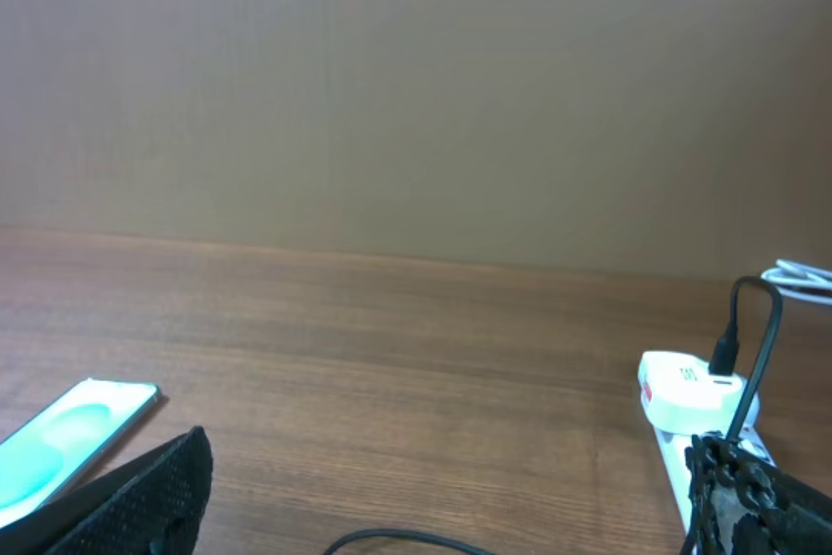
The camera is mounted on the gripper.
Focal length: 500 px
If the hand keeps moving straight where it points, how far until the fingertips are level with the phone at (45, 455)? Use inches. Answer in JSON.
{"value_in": 6.7}

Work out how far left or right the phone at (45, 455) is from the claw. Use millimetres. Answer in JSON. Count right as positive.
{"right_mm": -265}

